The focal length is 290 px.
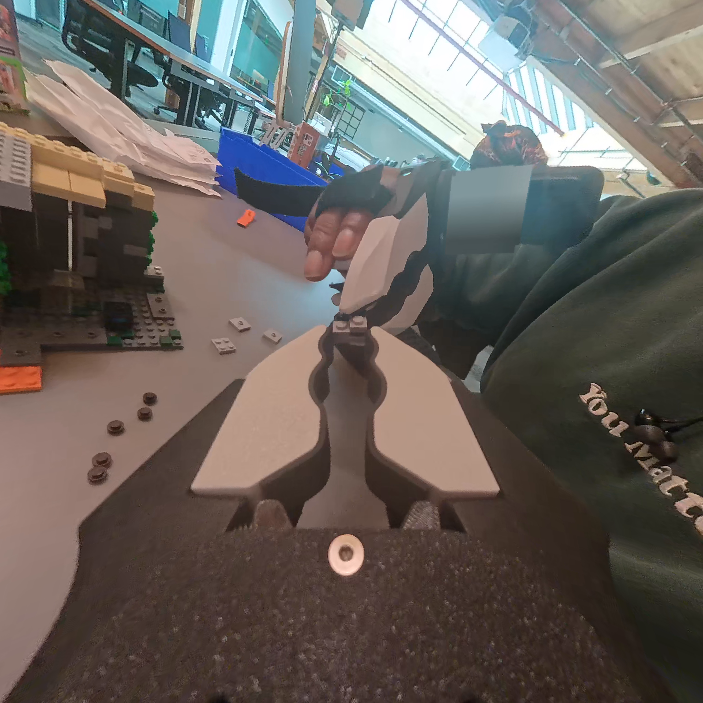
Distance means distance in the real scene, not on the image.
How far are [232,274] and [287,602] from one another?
1.251 feet

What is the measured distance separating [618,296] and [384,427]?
0.918 feet

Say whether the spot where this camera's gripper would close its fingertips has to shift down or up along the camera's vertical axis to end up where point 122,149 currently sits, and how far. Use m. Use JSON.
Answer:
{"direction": "up", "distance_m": 0.272}

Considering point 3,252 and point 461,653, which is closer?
point 461,653

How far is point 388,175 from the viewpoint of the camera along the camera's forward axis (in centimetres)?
16.9

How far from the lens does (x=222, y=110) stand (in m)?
4.010

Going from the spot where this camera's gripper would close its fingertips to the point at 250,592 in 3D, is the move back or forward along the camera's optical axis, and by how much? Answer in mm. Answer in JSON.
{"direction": "back", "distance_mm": 99}

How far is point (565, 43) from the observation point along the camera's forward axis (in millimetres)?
3451

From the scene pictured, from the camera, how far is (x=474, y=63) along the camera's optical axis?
476.2 centimetres

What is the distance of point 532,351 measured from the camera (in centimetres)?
27.8

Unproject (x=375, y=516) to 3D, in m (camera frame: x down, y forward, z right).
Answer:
(0.122, 0.218, 0.018)

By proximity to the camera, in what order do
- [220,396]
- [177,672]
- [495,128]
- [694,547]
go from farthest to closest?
1. [495,128]
2. [694,547]
3. [220,396]
4. [177,672]

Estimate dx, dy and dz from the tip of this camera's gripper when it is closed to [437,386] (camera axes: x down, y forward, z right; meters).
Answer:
(0.020, -0.052, 0.028)

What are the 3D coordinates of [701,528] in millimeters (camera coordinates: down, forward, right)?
(89, 147, 175)

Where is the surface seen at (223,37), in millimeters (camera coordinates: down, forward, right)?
(-4967, 4660, -2028)

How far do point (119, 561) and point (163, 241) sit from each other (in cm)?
38.7

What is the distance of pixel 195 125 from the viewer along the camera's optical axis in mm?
3563

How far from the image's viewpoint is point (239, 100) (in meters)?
3.535

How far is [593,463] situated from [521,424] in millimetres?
58

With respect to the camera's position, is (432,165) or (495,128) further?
(495,128)

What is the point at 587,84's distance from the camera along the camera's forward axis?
12.125ft

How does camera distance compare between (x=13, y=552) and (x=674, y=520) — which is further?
(x=674, y=520)

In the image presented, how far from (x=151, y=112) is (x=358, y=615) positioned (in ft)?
15.546

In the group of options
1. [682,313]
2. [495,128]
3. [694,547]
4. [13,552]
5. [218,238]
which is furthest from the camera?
[495,128]

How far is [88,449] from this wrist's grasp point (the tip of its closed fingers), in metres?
0.156

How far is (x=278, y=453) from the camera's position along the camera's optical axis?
0.070 m

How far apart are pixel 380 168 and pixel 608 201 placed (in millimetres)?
287
